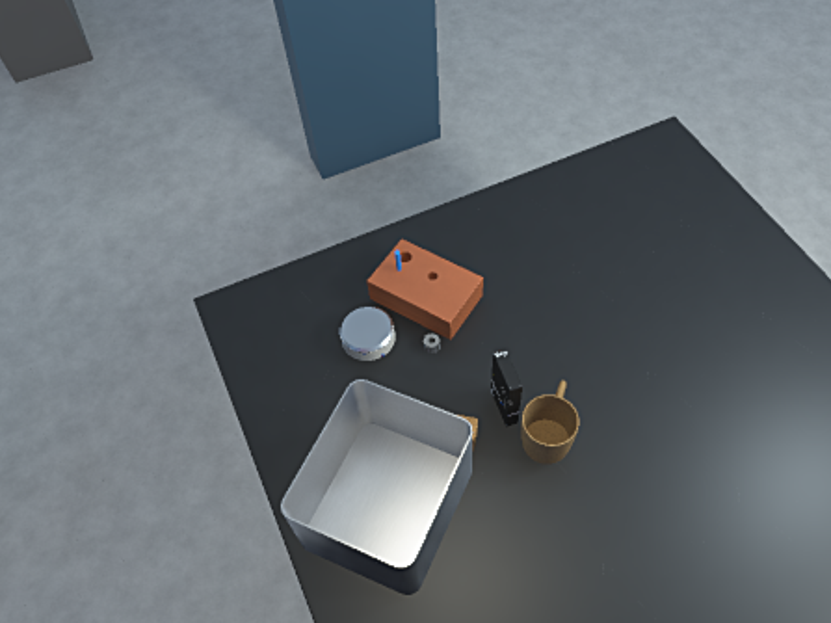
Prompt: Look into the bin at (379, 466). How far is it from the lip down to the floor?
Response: 13.1cm.

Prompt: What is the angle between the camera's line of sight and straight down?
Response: 34 deg.

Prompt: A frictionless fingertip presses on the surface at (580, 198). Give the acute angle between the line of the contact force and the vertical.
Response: 0 deg.

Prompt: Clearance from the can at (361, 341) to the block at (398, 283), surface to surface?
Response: 2.4cm.

